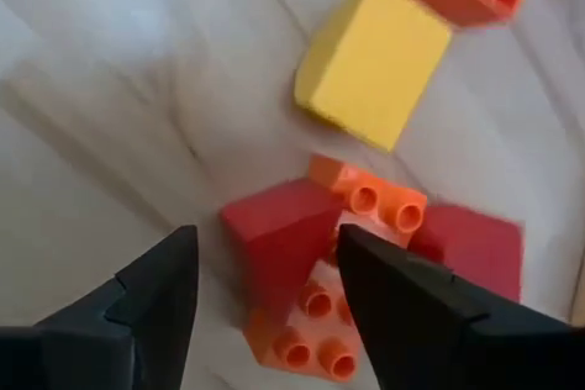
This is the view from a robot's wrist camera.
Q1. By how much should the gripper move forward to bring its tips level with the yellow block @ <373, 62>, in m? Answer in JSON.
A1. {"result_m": 0.015}

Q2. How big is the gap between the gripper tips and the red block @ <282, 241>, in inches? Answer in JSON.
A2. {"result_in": 0.2}

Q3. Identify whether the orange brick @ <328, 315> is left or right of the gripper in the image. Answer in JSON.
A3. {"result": "right"}

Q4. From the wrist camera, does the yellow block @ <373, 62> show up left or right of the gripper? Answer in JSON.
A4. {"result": "right"}

